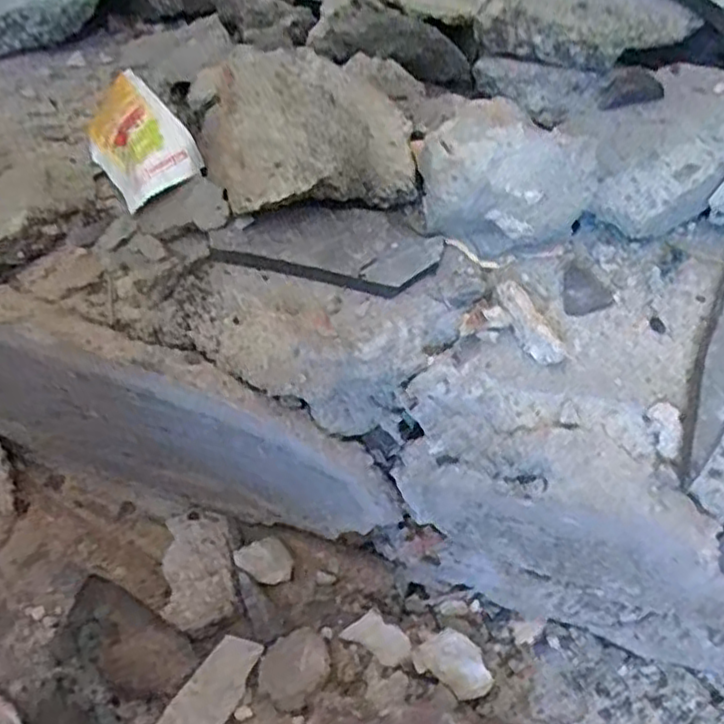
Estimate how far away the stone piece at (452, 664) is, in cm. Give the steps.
Edge pixels: (419, 645), (488, 692)
Actual span ≈ 4.1 cm
Span in pixels = sqrt((488 - 419)^2 + (692 - 645)^2) = 83 px
Focal length ≈ 690 px
Depth = focal length * actual span / span in pixels = 690 * 4.1 / 83 = 34.1 cm
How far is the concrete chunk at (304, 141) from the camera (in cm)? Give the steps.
Edge pixels: (200, 130), (409, 130)
Actual span ≈ 7.7 cm
Span in pixels = 409 - 200 = 209 px
Depth = focal length * actual span / span in pixels = 690 * 7.7 / 209 = 25.4 cm
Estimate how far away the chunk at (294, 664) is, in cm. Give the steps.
Edge pixels: (321, 635), (268, 697)
Actual span ≈ 4.0 cm
Span in pixels = sqrt((321 - 268)^2 + (697 - 635)^2) = 82 px
Depth = focal length * actual span / span in pixels = 690 * 4.0 / 82 = 33.7 cm
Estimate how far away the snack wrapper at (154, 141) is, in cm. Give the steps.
Edge pixels: (115, 77), (186, 181)
Actual span ≈ 4.9 cm
Span in pixels = sqrt((186 - 115)^2 + (181 - 77)^2) = 126 px
Depth = focal length * actual span / span in pixels = 690 * 4.9 / 126 = 26.8 cm
